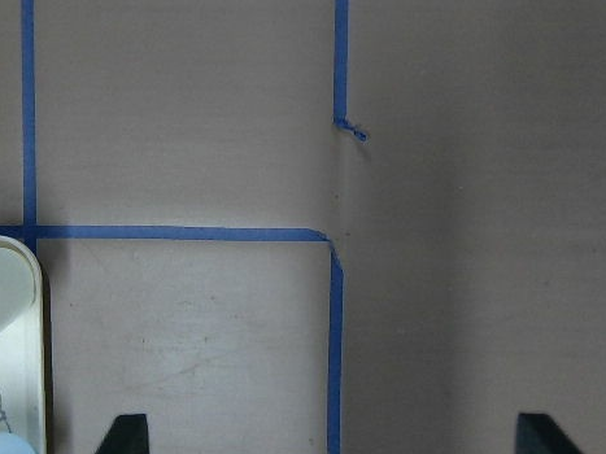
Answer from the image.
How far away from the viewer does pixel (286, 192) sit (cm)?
46.3 cm
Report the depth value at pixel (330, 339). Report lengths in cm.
47.3 cm
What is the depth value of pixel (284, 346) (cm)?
47.4 cm
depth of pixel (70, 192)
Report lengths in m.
0.466 m
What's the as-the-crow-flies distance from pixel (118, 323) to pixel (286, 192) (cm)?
16.8 cm
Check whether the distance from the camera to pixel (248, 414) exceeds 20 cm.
yes
